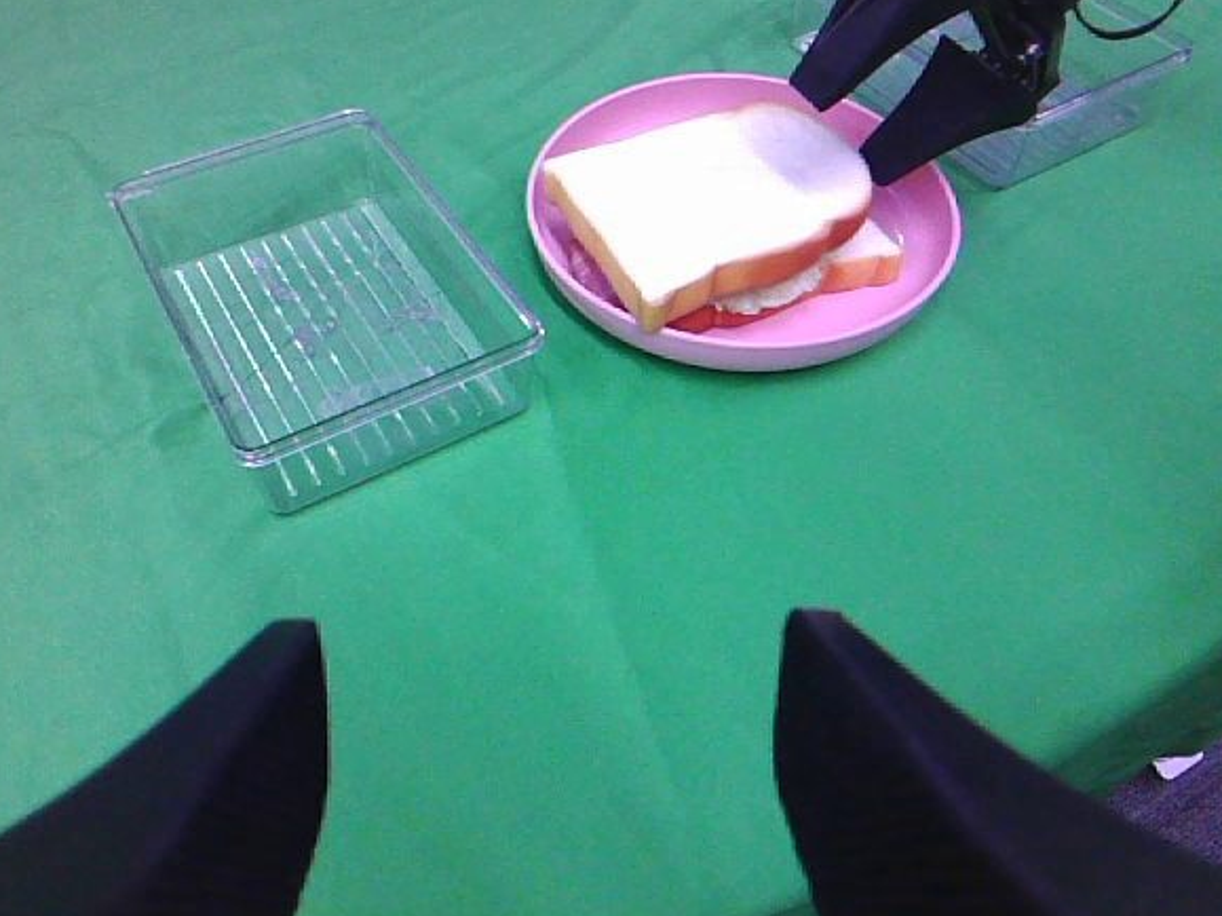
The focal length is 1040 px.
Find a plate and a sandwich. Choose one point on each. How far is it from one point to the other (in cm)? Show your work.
Plate: pixel (826, 328), depth ≈ 48.9 cm
Sandwich: pixel (716, 218), depth ≈ 48.1 cm
Offset across the image ≈ 7.3 cm
Depth offset = 48.9 - 48.1 = 0.8 cm
Distance = √(offset across the image² + depth offset²) = √(7.3² + 0.8²) = 7.3 cm
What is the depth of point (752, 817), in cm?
35.1
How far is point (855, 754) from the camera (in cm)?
9.6
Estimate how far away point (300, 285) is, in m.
0.518
